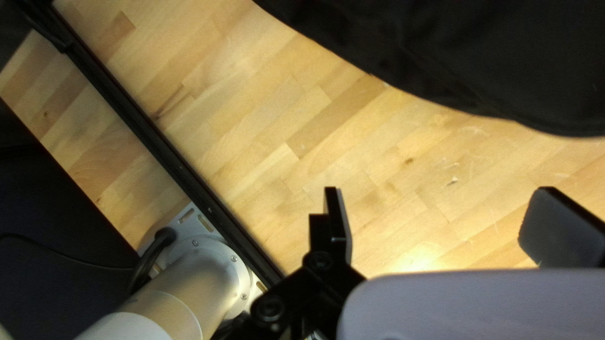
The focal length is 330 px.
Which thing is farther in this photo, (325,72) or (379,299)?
(325,72)

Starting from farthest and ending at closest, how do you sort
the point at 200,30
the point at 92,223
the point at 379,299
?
the point at 92,223 → the point at 200,30 → the point at 379,299

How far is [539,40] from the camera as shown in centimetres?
31.8

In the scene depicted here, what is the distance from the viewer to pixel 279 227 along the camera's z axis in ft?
1.413

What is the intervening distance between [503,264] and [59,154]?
0.597 metres

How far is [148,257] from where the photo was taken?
0.434m

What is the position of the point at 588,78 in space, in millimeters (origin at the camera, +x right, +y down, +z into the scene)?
(276, -96, 320)

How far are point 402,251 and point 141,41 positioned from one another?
41.4 centimetres

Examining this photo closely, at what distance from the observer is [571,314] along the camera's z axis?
70mm

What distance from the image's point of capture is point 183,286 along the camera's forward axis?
360 millimetres

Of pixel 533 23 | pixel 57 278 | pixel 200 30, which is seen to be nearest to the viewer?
pixel 533 23

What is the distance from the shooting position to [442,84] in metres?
0.354

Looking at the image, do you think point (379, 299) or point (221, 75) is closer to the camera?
point (379, 299)

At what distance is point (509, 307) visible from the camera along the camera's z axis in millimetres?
72

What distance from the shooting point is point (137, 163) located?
1.478 ft

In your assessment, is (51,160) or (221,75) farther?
(51,160)

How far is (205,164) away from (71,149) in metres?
0.200

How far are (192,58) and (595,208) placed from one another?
0.486 m

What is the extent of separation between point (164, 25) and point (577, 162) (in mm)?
491

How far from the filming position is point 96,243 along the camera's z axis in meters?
0.801

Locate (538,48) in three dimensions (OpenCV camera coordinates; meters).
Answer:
(0.229, -0.125, 0.320)

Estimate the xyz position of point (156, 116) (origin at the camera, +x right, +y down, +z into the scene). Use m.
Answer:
(-0.186, -0.081, 0.431)

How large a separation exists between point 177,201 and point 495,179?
0.392m
